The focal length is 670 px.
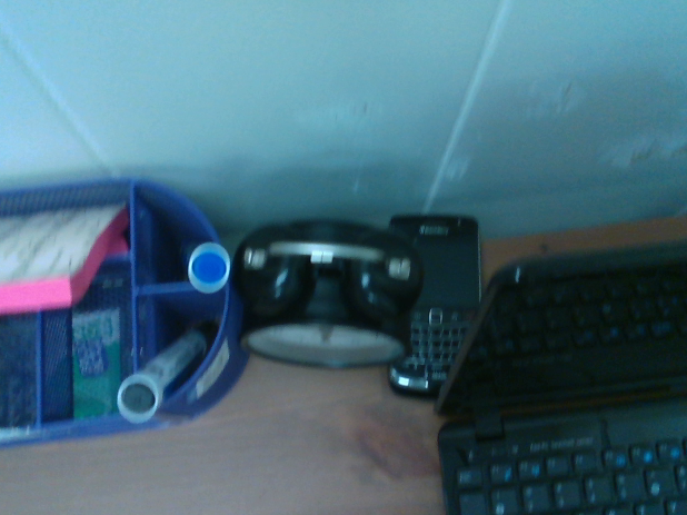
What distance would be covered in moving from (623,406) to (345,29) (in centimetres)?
26.9

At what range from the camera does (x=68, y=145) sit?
0.330 meters

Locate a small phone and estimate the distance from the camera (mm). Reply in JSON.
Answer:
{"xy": [434, 298], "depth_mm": 418}

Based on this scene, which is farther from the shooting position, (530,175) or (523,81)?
(530,175)

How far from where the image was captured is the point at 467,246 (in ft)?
1.401

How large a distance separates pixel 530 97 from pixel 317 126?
109 mm

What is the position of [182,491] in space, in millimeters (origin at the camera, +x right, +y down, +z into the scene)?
(-95, 138, 401)

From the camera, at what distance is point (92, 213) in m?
0.365

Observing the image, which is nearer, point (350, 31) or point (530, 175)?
point (350, 31)

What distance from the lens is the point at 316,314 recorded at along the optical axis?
33.2 cm

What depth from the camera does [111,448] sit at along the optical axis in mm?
405

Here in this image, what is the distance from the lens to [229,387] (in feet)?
1.315

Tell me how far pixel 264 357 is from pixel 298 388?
0.041 metres

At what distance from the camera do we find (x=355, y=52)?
28.8 cm

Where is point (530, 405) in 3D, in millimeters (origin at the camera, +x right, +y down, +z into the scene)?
(110, 87, 398)

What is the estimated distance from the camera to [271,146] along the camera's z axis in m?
0.353

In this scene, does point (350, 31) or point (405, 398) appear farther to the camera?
point (405, 398)

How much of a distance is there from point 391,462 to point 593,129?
8.92 inches
